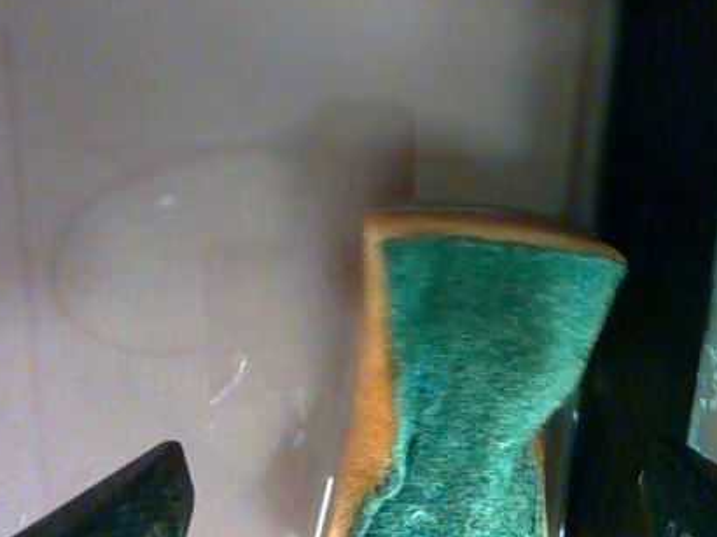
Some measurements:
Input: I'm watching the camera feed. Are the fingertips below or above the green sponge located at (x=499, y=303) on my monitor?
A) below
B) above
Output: A) below
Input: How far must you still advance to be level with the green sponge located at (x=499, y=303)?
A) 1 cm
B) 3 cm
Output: B) 3 cm
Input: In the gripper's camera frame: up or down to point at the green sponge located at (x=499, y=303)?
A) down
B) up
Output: B) up
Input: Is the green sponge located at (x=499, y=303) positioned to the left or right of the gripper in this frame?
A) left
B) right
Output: B) right
